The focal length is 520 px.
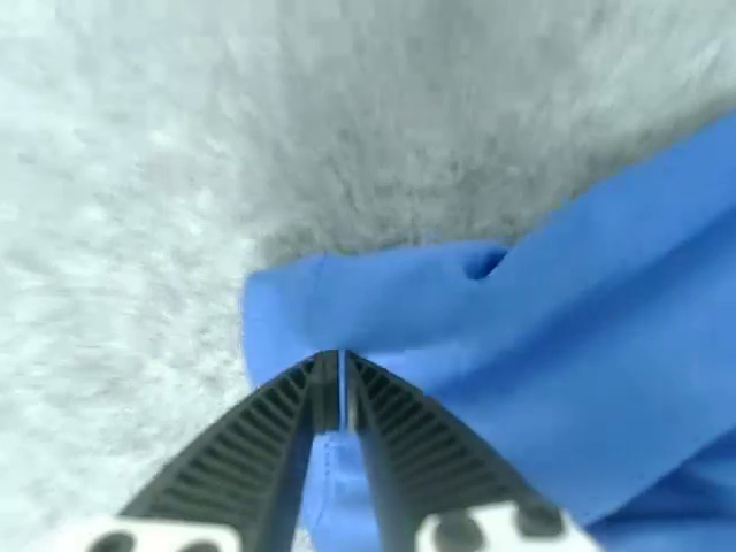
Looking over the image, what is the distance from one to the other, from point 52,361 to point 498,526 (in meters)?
0.16

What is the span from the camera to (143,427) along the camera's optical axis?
175 mm

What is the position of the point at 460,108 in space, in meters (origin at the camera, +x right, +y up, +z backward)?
(0.025, 0.046, -0.140)

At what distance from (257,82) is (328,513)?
5.10 inches

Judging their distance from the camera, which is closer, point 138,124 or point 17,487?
point 138,124

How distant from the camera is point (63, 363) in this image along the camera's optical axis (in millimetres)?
171

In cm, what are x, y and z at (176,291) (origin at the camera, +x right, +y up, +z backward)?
(-5.9, -0.4, -16.2)

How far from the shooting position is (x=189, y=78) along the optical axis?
5.68 inches

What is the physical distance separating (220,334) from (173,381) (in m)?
0.02

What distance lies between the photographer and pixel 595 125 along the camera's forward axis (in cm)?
13.9

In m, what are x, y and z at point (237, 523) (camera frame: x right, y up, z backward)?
(-0.019, -0.037, -0.078)

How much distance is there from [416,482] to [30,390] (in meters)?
0.15

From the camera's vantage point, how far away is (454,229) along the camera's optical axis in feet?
0.49

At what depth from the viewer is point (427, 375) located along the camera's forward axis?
0.14 m

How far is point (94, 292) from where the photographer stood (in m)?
0.16

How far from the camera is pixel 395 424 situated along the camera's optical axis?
4.04 inches

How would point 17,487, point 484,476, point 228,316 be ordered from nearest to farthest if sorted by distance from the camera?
point 484,476 < point 228,316 < point 17,487

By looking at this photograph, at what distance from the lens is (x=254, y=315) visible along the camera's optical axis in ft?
0.48

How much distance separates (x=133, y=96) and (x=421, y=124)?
8.1 cm

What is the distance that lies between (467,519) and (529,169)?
0.10 m

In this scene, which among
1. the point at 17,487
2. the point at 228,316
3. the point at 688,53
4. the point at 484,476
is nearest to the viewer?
the point at 484,476

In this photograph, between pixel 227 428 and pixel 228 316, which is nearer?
pixel 227 428

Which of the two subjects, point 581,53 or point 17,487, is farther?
point 17,487
